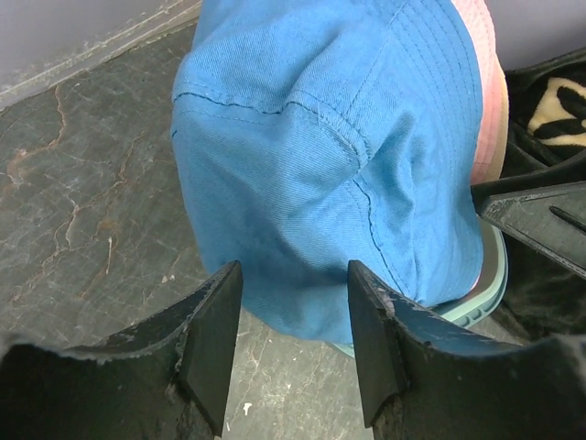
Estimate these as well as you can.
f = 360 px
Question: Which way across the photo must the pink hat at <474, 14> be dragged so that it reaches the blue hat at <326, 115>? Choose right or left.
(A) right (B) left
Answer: (B)

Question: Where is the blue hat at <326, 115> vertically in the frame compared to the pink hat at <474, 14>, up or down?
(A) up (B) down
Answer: (B)

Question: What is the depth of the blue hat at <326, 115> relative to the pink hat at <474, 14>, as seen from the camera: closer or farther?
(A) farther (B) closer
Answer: (B)

